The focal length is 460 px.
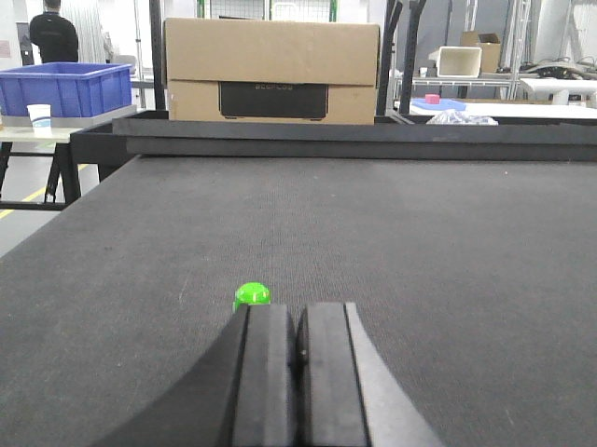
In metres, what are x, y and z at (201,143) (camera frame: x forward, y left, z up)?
(1.011, 0.188, 0.130)

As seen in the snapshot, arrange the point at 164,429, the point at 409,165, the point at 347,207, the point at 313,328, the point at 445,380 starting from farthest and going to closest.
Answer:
1. the point at 409,165
2. the point at 347,207
3. the point at 445,380
4. the point at 313,328
5. the point at 164,429

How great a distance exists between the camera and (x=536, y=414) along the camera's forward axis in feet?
1.013

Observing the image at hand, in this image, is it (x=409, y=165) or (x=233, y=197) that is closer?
(x=233, y=197)

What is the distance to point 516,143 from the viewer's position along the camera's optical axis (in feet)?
3.395

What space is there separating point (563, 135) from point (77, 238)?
3.294ft

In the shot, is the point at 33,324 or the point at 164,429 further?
the point at 33,324

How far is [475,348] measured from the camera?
0.378 metres

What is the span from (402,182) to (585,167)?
414mm

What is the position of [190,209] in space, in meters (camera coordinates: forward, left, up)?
(0.697, 0.147, -0.009)

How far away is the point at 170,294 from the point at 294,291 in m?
0.122

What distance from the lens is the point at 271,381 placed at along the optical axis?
0.081 meters

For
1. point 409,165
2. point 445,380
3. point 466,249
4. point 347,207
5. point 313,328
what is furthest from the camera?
point 409,165

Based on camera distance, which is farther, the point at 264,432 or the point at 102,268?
the point at 102,268

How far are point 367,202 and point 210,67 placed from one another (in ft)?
1.576

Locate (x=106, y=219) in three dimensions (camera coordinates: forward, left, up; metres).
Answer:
(0.655, 0.256, -0.023)

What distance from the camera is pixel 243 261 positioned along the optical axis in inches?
20.70

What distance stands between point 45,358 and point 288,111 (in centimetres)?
75.9

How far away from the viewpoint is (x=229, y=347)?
3.60 inches

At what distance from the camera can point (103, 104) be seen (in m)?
1.616

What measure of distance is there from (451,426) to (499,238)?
35.6 centimetres

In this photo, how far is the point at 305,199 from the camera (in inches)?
29.20

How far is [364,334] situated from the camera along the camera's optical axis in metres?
0.096
